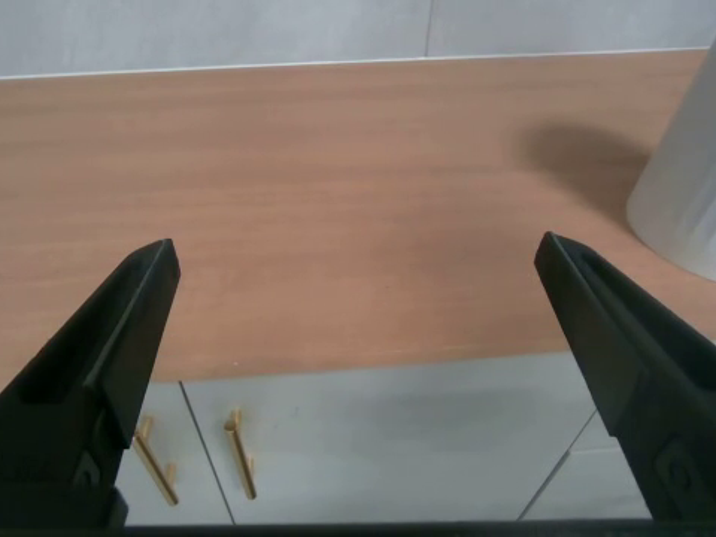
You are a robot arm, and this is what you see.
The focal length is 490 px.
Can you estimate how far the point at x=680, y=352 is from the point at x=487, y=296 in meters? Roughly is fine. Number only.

0.33

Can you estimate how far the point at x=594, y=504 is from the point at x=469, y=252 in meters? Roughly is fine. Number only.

0.63

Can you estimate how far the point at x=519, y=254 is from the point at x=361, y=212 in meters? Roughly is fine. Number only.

0.16

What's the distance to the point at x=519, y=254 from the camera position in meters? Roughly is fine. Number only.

0.46

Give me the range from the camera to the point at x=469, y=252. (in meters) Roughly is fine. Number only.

0.46

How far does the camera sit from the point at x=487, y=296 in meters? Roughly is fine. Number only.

0.42

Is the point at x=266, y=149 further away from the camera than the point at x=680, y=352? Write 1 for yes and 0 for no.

1

